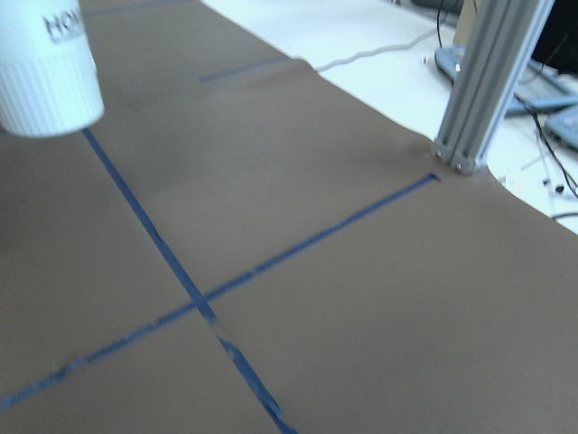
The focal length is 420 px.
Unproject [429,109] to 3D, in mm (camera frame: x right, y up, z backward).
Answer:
(297, 225, -891)

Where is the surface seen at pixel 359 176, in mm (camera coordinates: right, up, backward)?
(91, 51, -547)

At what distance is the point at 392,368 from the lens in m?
0.355

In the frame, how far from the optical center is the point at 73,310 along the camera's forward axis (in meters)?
0.379

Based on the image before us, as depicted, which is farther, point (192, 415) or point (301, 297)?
point (301, 297)

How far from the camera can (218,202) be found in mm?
497

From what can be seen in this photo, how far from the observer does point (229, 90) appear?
2.303 feet

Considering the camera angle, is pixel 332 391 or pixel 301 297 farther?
pixel 301 297

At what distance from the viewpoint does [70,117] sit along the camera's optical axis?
13.21 inches

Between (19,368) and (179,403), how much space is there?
0.446 ft

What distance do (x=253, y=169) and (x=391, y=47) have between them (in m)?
0.766

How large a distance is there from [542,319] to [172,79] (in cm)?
64.5

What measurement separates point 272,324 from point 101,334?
149 millimetres

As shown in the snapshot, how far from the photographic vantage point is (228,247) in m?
0.446

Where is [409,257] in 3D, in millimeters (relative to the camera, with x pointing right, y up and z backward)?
(128, -45, -449)

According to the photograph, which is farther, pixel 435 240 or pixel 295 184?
pixel 295 184

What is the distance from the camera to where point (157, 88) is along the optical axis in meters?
0.695

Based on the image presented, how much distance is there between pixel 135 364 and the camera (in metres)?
0.345

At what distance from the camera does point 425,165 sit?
0.567m

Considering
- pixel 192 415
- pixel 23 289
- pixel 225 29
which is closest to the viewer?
pixel 192 415

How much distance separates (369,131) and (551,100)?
50.9 cm

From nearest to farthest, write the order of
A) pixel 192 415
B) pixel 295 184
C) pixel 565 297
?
pixel 192 415, pixel 565 297, pixel 295 184

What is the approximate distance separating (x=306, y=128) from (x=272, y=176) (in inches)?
5.02
